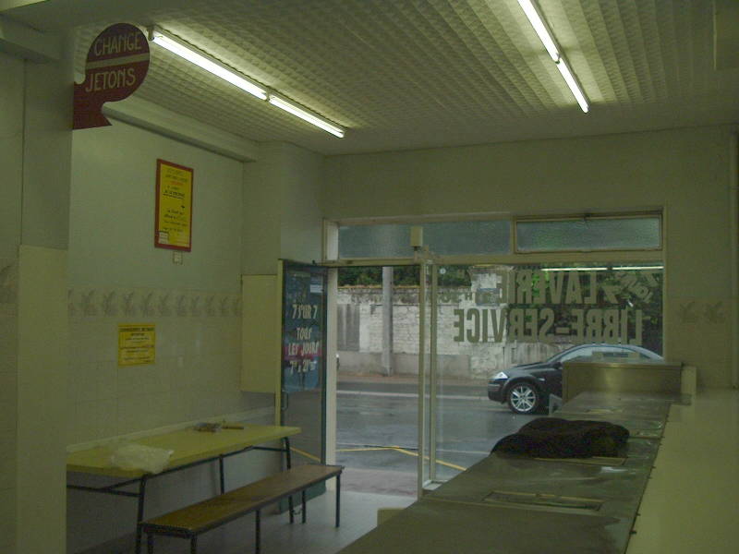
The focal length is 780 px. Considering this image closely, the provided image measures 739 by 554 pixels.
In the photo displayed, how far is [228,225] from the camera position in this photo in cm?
608

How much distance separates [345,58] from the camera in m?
4.25

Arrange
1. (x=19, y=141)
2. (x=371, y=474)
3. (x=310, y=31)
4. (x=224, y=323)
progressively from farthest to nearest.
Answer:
(x=371, y=474), (x=224, y=323), (x=310, y=31), (x=19, y=141)

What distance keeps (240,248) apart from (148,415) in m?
1.66

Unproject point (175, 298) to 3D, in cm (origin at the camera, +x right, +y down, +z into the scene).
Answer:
(-135, 15, 540)

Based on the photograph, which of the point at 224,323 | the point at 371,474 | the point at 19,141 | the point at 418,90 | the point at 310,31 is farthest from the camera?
the point at 371,474

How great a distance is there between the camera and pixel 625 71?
4.44m

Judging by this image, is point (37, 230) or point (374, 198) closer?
point (37, 230)

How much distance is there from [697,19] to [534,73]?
1.01 m

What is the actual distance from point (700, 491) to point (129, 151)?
403cm

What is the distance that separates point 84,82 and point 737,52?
2.78m

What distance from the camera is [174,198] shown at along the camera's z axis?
5422mm

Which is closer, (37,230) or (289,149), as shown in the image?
(37,230)

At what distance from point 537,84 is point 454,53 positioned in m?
0.78

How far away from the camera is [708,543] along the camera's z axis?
67.0 inches

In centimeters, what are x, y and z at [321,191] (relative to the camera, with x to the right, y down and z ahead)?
(-41, -74, 676)

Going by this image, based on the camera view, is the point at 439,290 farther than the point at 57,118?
Yes

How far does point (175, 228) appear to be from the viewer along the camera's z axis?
543 cm

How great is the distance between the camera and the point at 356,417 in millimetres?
11508

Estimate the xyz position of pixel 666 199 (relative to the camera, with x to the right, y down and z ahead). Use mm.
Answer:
(2169, -563, 5664)

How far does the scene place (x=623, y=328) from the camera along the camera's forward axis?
19.0 ft

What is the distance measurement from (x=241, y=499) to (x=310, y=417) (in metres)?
1.91

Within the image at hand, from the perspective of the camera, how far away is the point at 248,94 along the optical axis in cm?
491
